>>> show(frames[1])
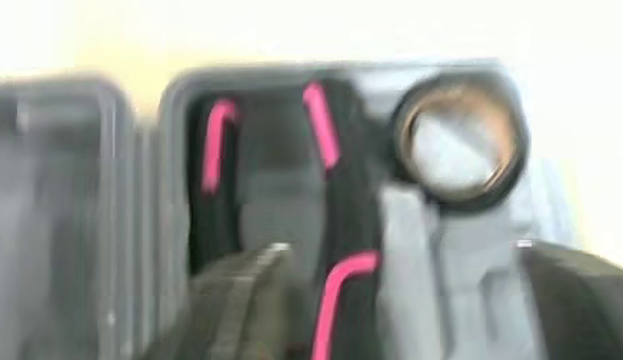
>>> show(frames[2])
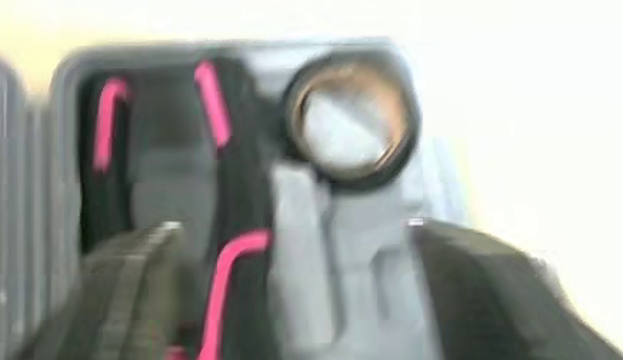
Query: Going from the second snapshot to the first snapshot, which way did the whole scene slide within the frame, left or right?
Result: Right
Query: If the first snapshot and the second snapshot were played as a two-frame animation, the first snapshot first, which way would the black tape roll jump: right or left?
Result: Left
